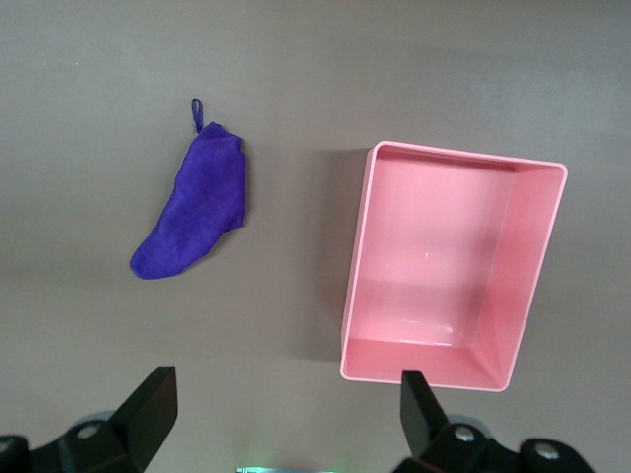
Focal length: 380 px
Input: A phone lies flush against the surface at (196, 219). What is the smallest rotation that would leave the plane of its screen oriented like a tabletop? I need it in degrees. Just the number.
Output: 18
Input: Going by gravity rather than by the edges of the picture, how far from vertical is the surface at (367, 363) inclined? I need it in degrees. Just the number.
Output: 2
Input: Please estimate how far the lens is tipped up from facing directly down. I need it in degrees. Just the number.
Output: 15
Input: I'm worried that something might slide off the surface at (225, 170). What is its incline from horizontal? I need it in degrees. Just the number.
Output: 25
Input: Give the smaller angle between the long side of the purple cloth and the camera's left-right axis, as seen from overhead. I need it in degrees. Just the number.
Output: 56
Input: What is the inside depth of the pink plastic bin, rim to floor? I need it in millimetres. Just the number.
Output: 99
